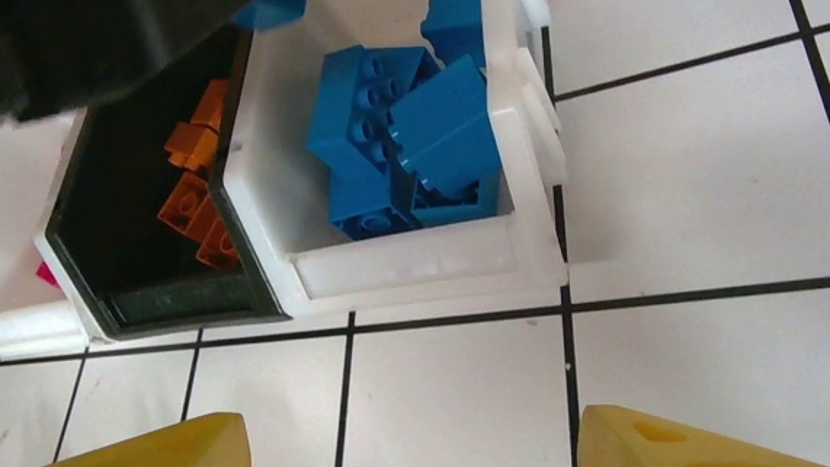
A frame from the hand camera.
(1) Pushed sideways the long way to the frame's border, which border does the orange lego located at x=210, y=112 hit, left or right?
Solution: right
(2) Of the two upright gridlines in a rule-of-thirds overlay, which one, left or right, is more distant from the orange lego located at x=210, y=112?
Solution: right
